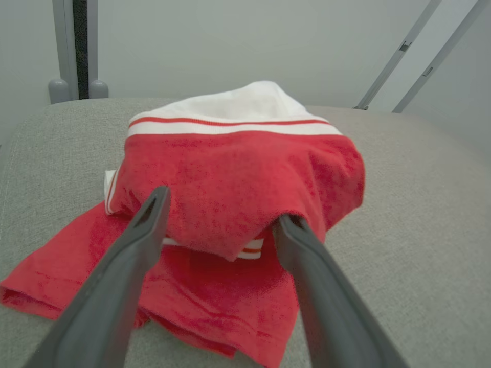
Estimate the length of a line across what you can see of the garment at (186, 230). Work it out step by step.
Physical size ≈ 17.1 cm
Opposite edges: (138, 326), (262, 82)
Size in the image = √((262 − 138)² + (326 − 82)²) = 274 px
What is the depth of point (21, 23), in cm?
42.5
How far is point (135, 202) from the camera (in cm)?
15.1
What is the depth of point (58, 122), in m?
0.268
